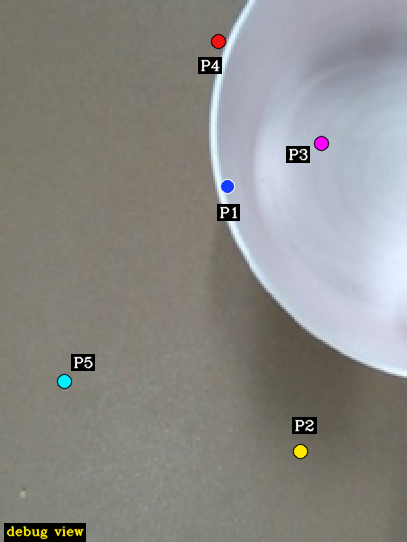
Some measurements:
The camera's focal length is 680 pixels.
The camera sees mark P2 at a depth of 8 inches.
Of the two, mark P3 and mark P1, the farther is mark P3.
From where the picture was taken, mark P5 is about 8 inches away.
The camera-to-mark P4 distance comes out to 8 inches.
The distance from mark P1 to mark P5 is 3 inches.
